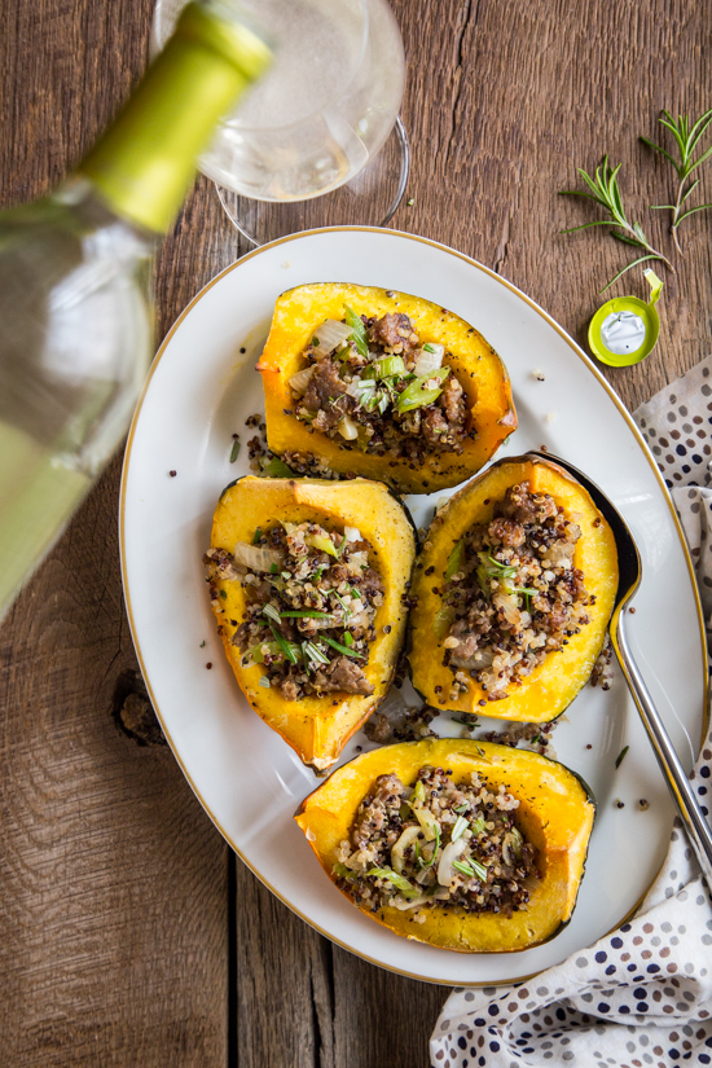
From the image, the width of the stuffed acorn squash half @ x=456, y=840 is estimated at 9cm.
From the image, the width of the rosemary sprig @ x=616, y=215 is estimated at 3cm.
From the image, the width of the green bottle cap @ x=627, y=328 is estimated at 3cm.
